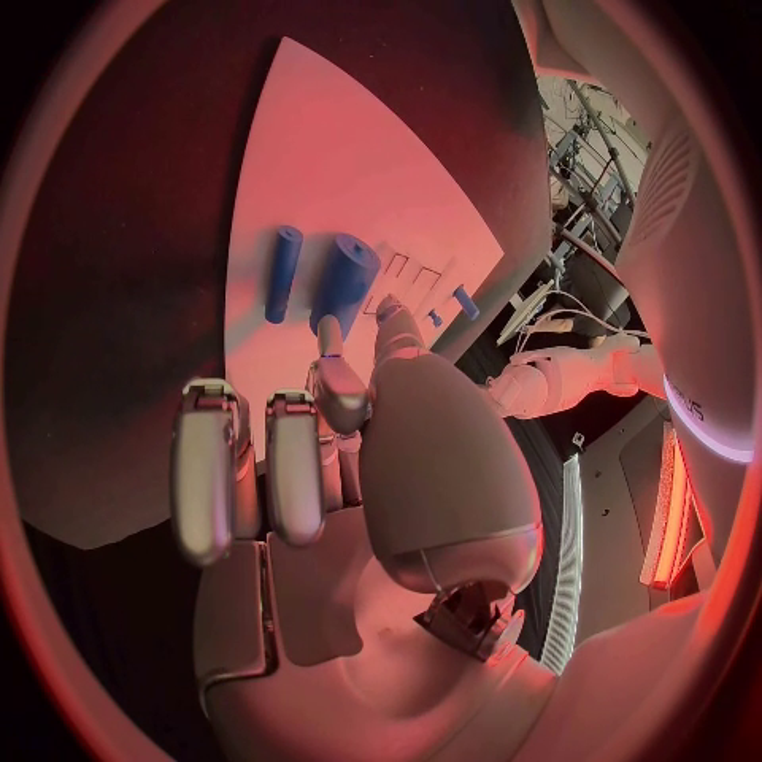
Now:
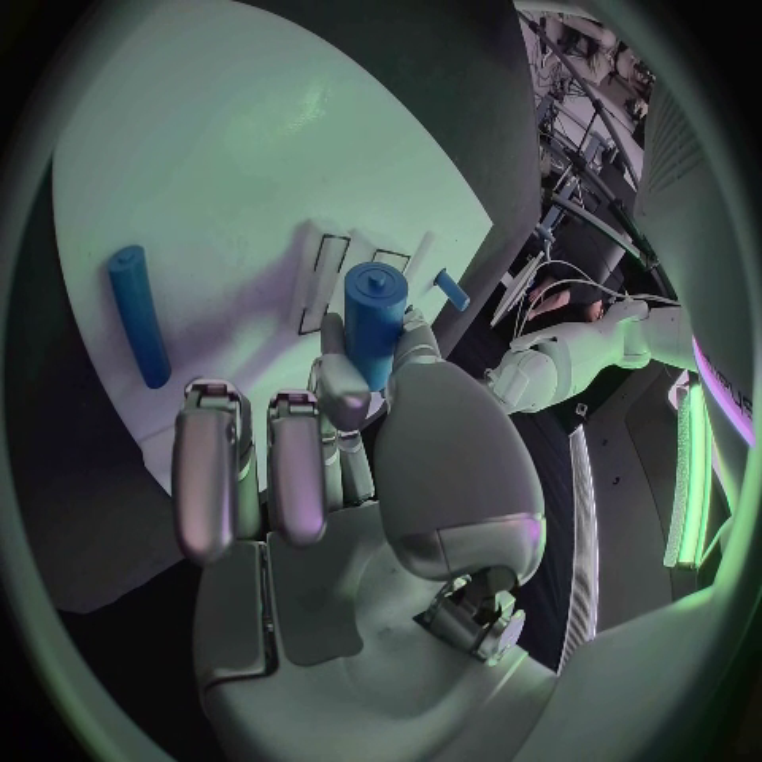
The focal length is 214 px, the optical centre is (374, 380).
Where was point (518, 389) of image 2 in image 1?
[511, 395]
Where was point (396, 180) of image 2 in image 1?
[439, 221]
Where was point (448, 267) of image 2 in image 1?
[465, 284]
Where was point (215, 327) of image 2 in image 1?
[315, 294]
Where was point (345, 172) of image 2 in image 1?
[412, 214]
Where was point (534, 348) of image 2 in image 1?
[530, 364]
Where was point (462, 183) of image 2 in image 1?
[483, 223]
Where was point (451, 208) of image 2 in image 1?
[472, 241]
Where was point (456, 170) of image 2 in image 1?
[479, 215]
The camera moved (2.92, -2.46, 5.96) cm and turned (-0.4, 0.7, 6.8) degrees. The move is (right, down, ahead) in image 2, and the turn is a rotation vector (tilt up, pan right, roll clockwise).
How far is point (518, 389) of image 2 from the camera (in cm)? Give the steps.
In image 1: (511, 395)
Lens distortion: too large to triangulate
Depth by eye ≈ 30.5 cm
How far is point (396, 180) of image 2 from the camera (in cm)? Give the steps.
In image 1: (439, 221)
Lens distortion: too large to triangulate
Depth by eye ≈ 10.7 cm
